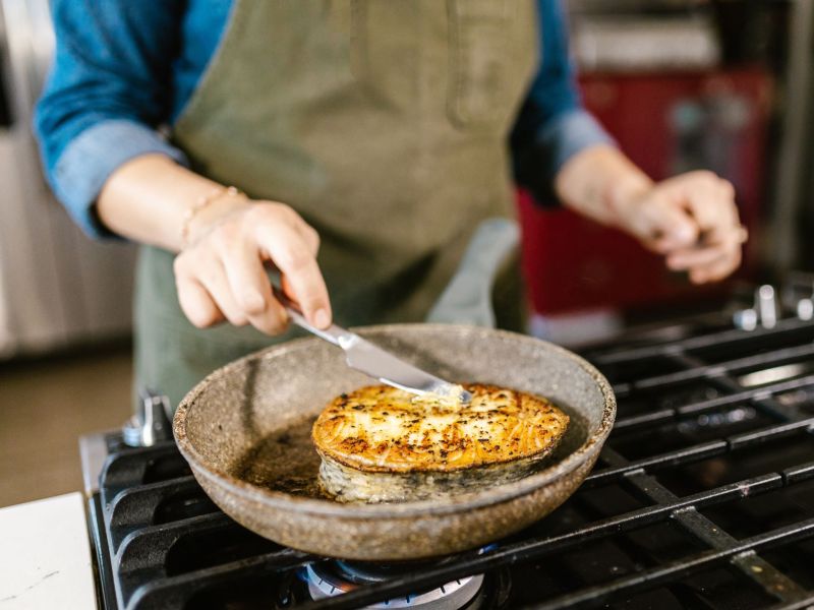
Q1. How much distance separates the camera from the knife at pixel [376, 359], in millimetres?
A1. Roughly 788 mm.

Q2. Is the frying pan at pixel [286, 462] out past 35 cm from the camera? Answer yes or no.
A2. Yes.

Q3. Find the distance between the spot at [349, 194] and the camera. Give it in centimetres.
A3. Roughly 100.7 cm.

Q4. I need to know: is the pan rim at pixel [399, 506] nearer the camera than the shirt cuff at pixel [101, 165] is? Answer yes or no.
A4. Yes.

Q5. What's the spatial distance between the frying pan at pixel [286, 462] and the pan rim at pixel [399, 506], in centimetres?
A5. Roughly 19.0 cm.

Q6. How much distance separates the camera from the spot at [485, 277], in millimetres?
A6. Roughly 1074 mm.

